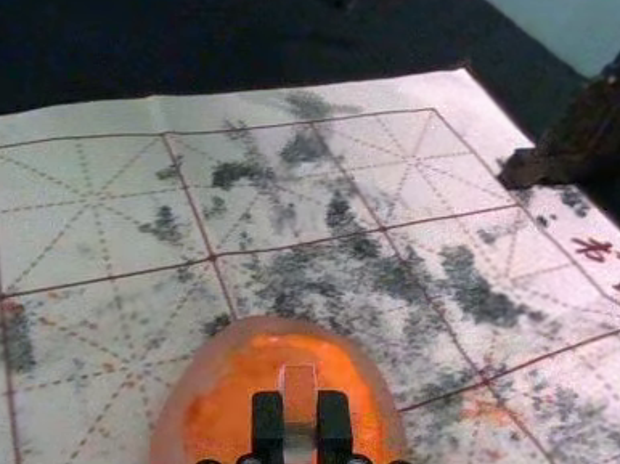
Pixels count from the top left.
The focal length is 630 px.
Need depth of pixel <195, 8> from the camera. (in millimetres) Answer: about 485 millimetres
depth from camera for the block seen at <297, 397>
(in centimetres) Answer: about 15.5 centimetres
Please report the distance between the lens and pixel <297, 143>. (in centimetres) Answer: about 39.4 centimetres
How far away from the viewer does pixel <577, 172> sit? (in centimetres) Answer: about 40.9 centimetres
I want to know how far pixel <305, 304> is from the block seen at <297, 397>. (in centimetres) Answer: about 15.1 centimetres
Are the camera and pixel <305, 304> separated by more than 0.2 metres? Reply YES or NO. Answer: YES
